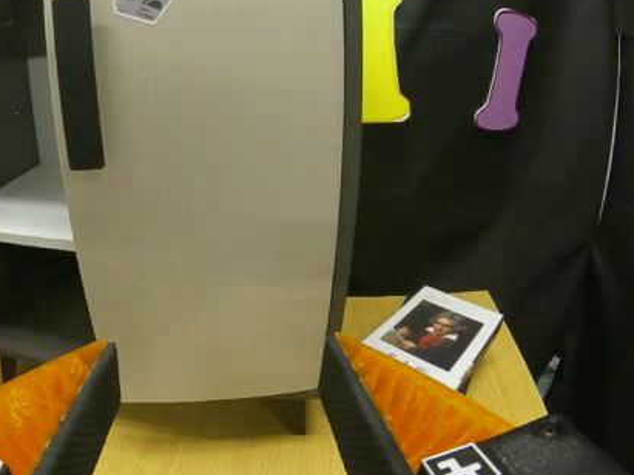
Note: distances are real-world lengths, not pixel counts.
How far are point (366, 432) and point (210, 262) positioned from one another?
1.167 ft

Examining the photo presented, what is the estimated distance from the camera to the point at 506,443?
8.6cm

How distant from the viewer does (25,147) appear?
0.604m

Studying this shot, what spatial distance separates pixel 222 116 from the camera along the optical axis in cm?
37.4

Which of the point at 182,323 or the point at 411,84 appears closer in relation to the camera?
the point at 182,323

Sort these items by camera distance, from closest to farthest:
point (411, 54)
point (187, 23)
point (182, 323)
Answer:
point (187, 23) < point (182, 323) < point (411, 54)

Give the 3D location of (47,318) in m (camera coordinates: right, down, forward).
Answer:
(-0.371, 0.142, 0.573)

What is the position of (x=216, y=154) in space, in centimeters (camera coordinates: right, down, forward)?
(-8.5, -8.0, 39.0)

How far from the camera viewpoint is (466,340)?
66.6 centimetres

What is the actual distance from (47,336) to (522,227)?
3.548 feet

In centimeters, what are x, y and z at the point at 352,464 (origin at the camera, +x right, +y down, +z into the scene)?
(1.4, 7.3, 11.5)

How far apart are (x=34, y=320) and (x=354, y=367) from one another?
595 millimetres

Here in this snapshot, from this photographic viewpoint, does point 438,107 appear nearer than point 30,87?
No

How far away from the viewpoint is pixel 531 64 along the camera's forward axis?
0.930 metres

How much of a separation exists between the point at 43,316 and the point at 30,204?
19.1 centimetres

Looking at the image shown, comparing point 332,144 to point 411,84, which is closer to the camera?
point 332,144

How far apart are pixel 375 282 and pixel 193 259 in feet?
2.582

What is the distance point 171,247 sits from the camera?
42.8 cm

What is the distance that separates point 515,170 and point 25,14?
1088mm

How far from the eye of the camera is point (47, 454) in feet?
0.261

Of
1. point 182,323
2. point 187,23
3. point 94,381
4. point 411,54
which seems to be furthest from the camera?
point 411,54

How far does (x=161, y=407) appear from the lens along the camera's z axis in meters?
0.635

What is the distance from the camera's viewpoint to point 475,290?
1.203m
